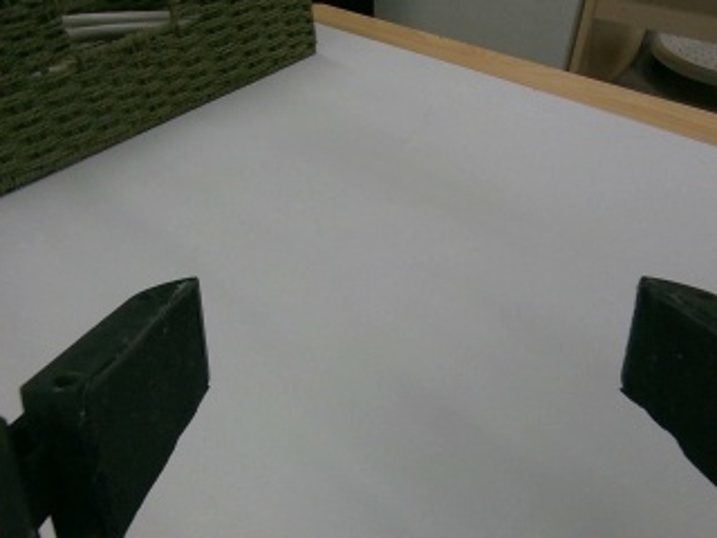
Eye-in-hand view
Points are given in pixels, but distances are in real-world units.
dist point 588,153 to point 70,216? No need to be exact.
Around 373 millimeters.
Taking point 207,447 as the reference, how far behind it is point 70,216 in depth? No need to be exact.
Close to 125 millimeters.
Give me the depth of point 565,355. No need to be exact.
About 236 millimeters.
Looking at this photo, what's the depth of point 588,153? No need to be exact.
About 354 millimeters.
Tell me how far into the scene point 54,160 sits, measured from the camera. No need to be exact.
It's roughly 376 millimeters from the lens.
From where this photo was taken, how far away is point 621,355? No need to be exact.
About 234 millimeters from the camera.
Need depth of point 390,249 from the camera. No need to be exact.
The depth is 297 millimeters.
